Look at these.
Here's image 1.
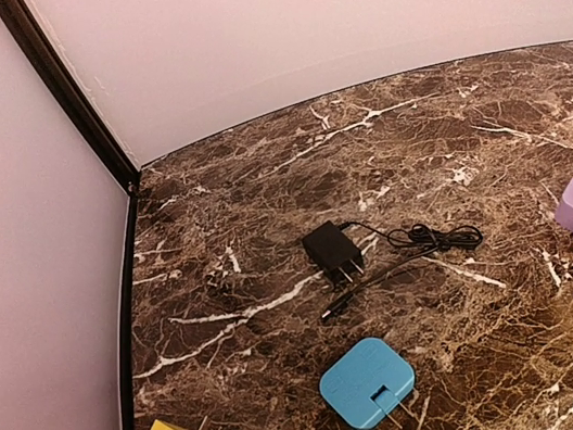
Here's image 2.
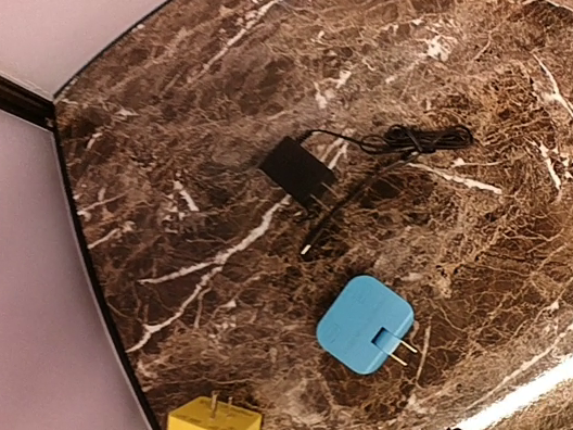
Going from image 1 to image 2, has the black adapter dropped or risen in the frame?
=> risen
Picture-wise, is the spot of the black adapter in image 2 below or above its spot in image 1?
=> above
